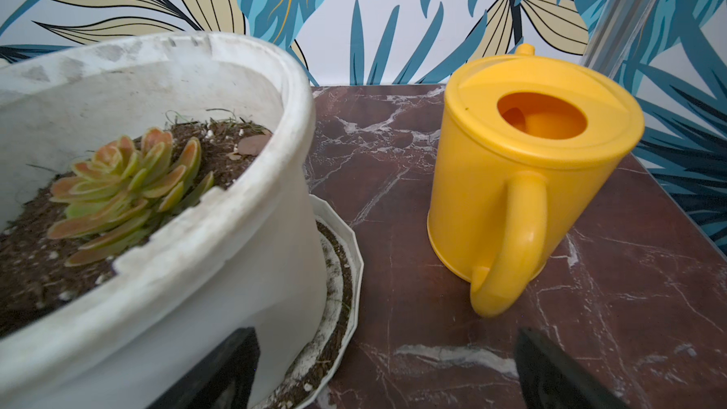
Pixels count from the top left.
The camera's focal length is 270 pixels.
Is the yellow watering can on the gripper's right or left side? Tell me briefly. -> Right, judging by the image.
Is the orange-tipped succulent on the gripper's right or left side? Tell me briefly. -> Left, judging by the image.
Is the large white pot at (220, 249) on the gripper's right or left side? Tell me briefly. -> Left, judging by the image.
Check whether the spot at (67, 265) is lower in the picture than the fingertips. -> No.
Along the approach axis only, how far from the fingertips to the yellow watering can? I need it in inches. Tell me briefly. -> Approx. 2.0 inches.
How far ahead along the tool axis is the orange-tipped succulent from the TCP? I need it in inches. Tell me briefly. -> It's 1.4 inches.
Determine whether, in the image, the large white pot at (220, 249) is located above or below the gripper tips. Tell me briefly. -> The large white pot at (220, 249) appears above the gripper tips in the image.
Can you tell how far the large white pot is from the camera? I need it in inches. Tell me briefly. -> Roughly 2.5 inches from the viewpoint.
